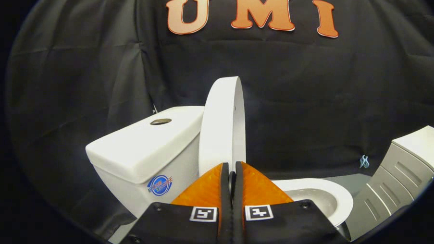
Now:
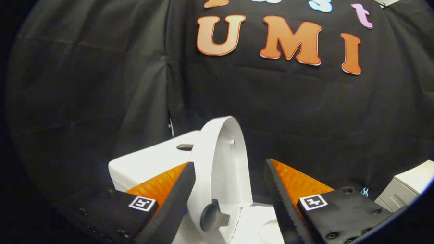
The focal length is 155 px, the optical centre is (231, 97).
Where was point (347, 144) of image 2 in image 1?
[336, 108]
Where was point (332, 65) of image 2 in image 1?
[307, 30]
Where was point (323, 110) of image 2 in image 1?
[304, 74]
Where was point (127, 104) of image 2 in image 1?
[109, 97]
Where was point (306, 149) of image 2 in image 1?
[294, 116]
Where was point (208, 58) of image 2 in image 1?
[181, 37]
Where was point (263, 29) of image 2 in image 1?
[232, 3]
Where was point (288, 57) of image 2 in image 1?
[260, 26]
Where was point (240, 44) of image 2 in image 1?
[211, 19]
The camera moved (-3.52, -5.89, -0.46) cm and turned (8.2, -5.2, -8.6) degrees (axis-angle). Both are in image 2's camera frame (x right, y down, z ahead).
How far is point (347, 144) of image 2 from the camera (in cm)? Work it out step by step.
Match in image 1: (336, 108)
Lens distortion: too large to triangulate
Depth ≈ 85.7 cm
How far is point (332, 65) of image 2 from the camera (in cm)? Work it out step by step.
Match in image 1: (307, 30)
Lens distortion: too large to triangulate
Depth ≈ 87.6 cm
